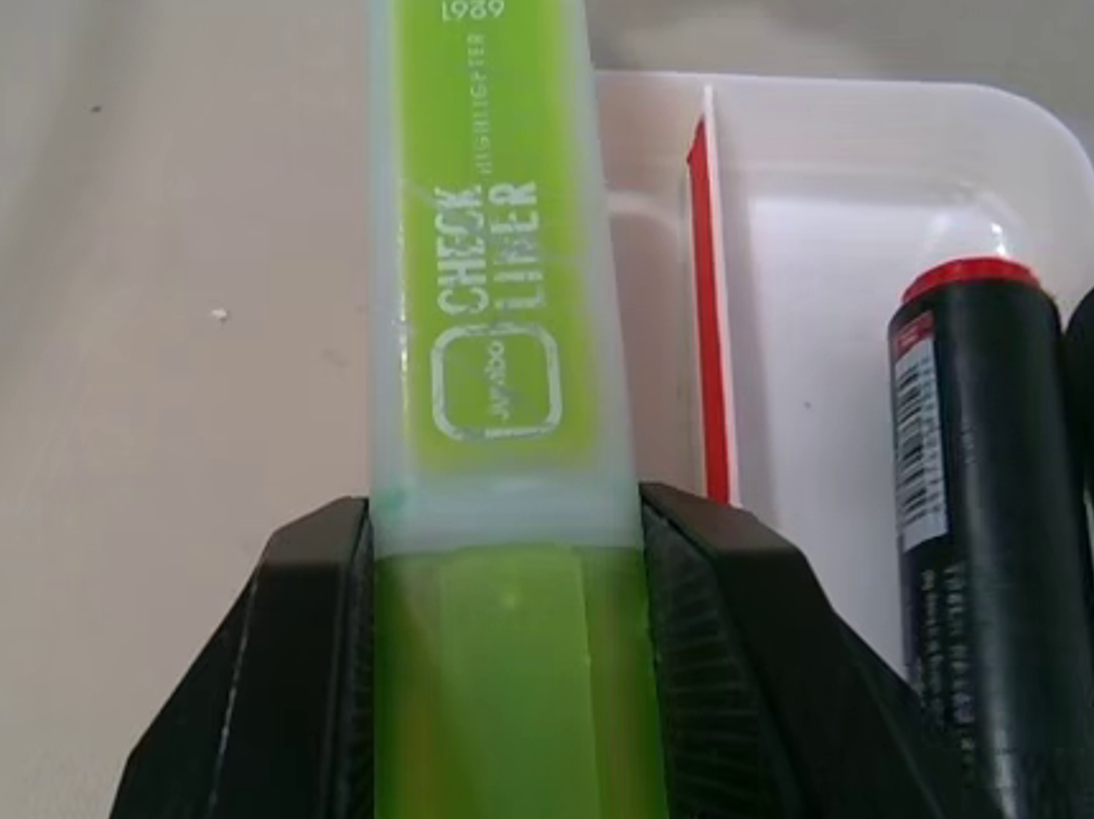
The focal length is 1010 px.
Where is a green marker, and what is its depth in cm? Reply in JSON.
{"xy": [520, 782], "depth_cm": 8.1}
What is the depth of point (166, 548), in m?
0.133
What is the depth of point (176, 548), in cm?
13.3
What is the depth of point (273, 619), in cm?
7.4
